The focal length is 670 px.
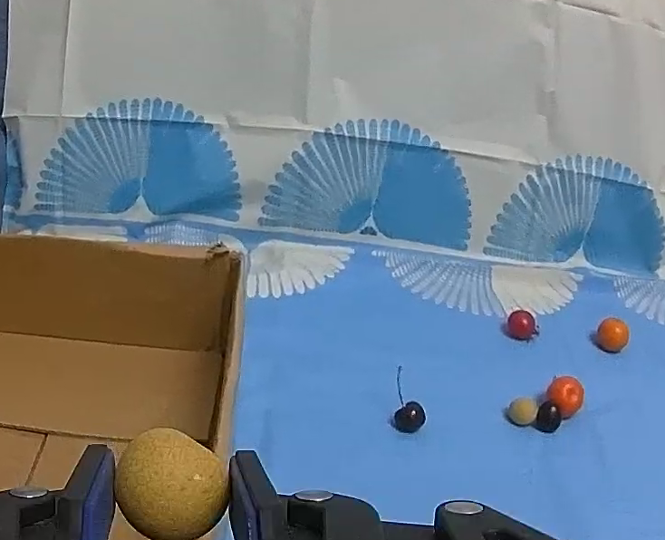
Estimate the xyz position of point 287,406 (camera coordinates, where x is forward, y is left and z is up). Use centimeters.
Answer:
(59.2, 3.8, -12.0)

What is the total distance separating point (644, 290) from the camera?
33.62 inches

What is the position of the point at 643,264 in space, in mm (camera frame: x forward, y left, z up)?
(895, -448, 13)

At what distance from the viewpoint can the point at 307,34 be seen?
0.812m

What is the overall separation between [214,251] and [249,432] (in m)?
0.156

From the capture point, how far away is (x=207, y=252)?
56.6 cm

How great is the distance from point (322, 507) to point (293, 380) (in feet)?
1.749

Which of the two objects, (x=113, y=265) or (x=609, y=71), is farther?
(x=609, y=71)

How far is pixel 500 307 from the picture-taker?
782mm

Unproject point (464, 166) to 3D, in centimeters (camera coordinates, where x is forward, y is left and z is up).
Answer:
(86.2, -17.3, 13.3)

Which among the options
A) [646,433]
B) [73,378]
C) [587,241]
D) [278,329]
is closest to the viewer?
[73,378]

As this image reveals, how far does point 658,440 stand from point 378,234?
441mm

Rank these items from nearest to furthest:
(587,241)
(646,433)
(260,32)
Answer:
(646,433)
(260,32)
(587,241)

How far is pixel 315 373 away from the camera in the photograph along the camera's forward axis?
2.103 feet

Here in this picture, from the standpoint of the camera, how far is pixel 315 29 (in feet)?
2.661

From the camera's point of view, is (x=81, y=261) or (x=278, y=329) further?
(x=278, y=329)

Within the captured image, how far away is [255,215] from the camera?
0.863 m

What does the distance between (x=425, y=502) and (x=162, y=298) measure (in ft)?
0.925

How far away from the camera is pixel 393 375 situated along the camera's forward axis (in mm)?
647

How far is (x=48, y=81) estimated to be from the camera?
2.639 feet

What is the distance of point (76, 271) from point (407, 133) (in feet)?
1.516

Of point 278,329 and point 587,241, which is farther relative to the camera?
point 587,241

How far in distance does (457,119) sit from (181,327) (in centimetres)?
46.2
